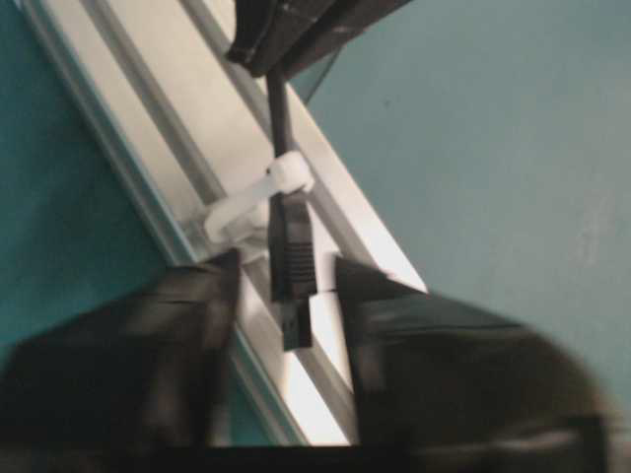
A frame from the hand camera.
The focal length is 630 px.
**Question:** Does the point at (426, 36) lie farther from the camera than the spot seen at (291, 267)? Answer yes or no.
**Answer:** yes

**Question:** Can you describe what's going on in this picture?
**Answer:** A dark cord with a black piece at its end hangs in front of a pale, grooved metal rail, with a white tie fastened around it. Two blurry dark gripper fingers reach in from the bottom on either side of the black end, and more dark parts show at the top. The background is a plain teal-green surface.

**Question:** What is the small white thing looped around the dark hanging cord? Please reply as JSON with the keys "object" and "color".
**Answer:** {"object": "cable tie", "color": "white"}

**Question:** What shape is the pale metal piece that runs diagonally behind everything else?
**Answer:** It is a long, straight bar with grooves running along its length.

